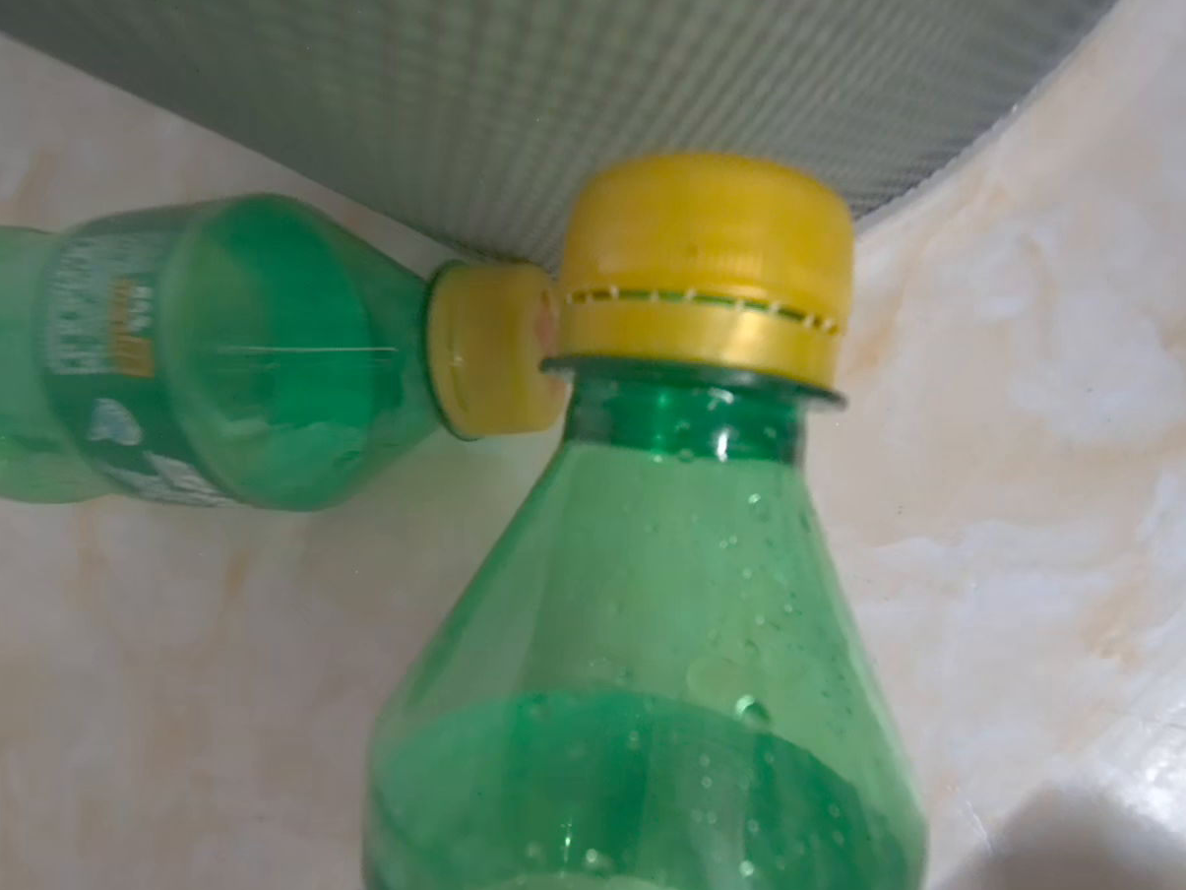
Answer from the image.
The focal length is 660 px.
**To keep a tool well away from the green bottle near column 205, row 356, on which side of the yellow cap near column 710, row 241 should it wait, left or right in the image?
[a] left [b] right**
[b]

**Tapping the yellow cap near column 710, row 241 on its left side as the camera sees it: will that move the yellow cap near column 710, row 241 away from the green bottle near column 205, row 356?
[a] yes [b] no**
[a]

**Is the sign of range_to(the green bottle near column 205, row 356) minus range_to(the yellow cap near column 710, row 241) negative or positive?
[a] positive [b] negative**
[a]

